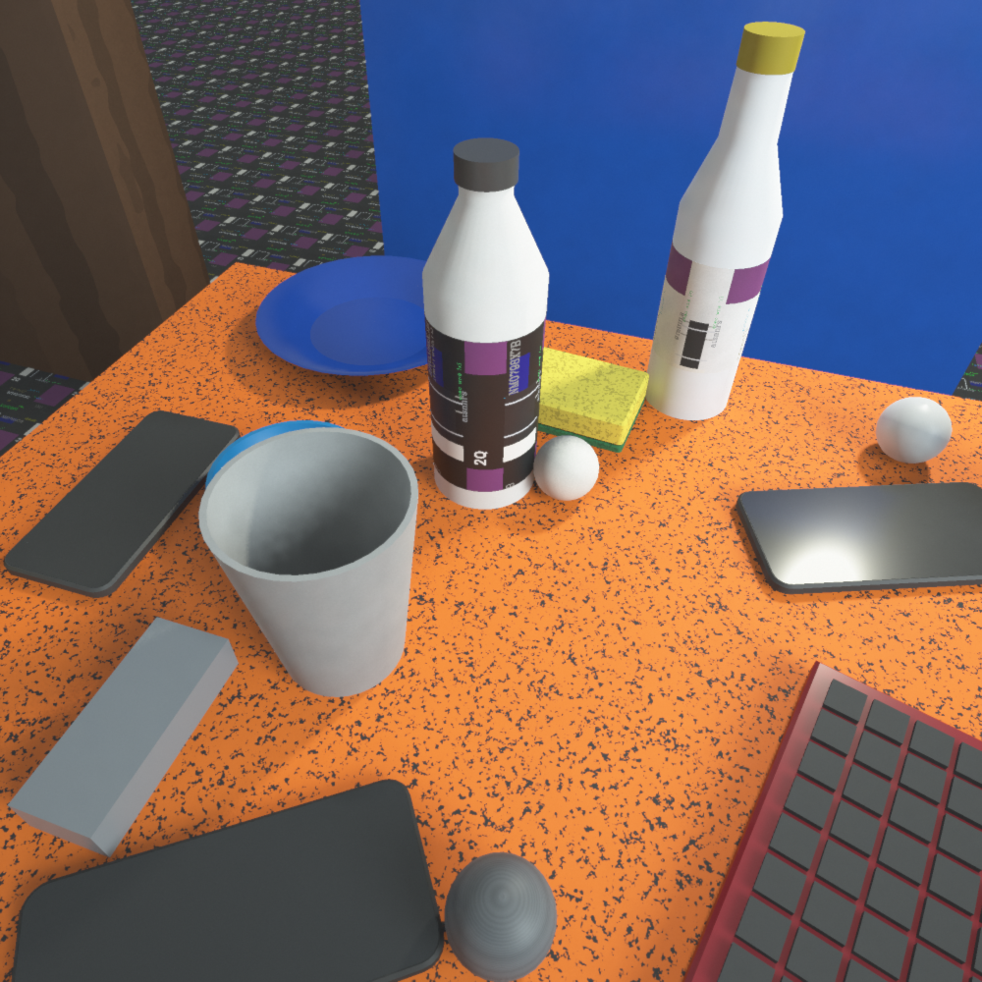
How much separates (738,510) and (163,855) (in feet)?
1.143

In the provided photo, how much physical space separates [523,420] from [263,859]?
0.812ft

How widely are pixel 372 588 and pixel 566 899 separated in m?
0.148

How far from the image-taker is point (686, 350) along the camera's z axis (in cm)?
47.8

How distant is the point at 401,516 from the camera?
0.339 metres

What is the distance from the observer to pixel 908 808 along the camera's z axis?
0.308 meters

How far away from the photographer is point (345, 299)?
0.615m

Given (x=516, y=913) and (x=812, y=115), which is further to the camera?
(x=812, y=115)

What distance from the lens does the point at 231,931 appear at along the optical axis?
0.921ft

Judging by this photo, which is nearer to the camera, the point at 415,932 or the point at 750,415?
the point at 415,932

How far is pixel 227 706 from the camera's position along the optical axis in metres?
0.356

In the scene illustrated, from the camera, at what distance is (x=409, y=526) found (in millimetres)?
299

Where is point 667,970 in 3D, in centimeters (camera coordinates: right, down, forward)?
(6.7, 18.3, 28.0)

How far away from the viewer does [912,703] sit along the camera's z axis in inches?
14.21

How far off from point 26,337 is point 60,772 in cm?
163.0

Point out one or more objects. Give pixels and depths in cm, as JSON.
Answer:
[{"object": "bottle", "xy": [724, 235], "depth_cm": 42.1}]

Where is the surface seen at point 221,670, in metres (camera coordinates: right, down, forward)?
(-0.131, 0.087, 0.359)

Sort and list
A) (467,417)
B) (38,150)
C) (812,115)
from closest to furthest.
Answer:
(467,417) → (812,115) → (38,150)
